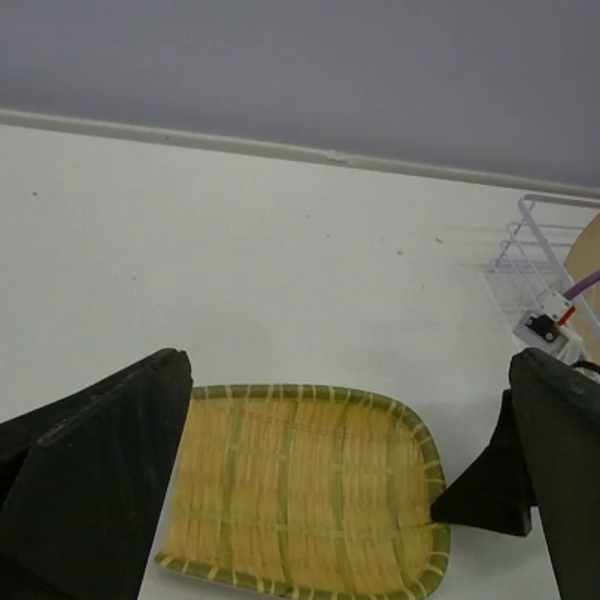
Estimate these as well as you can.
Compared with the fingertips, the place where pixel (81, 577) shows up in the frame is lower.
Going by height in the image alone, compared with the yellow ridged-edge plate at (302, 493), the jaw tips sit higher.
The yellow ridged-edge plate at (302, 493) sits 12.4 inches from the gripper's fingertips.
